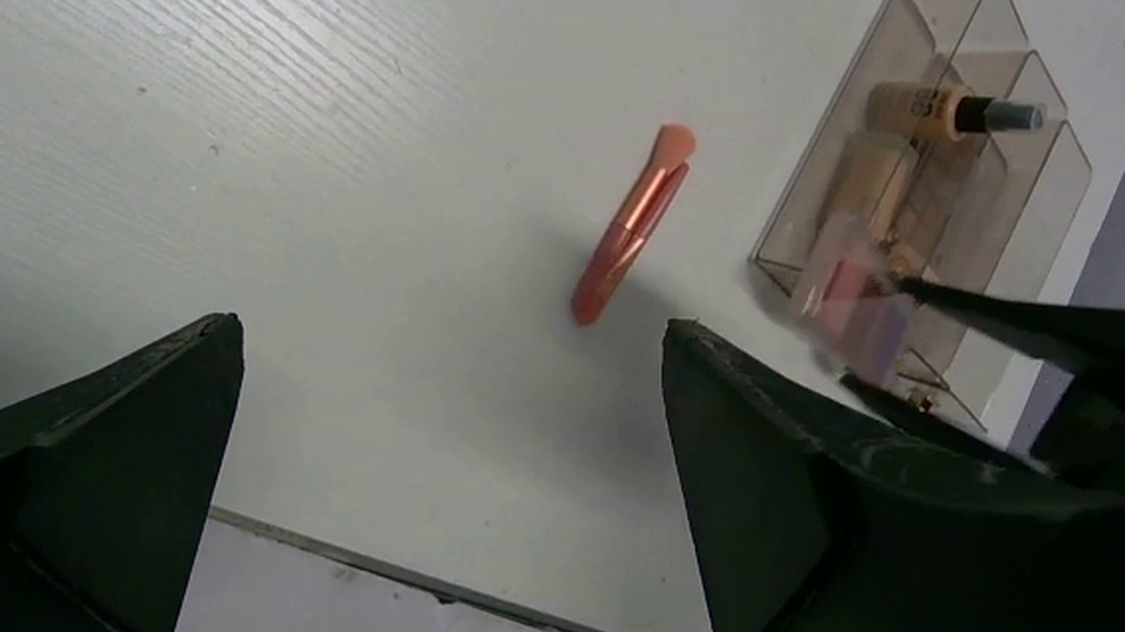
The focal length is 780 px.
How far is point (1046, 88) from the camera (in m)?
0.542
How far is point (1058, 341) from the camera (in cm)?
28.5
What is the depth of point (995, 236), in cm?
54.6
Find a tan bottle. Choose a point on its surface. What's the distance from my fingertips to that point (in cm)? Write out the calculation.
Where the fingertips would meet: pixel (448, 333), depth ≈ 14.9 cm
Tan bottle: pixel (929, 113), depth ≈ 49.5 cm
Ahead = object depth - fingertip depth = 49.5 - 14.9 = 34.6 cm
Right of the fingertips ≈ 29.6 cm
Down from the fingertips ≈ -10.1 cm
Total distance = sqrt(ahead^2 + right^2 + down^2) = sqrt(34.6^2 + 29.6^2 + (-10.1)^2) = 46.6 cm
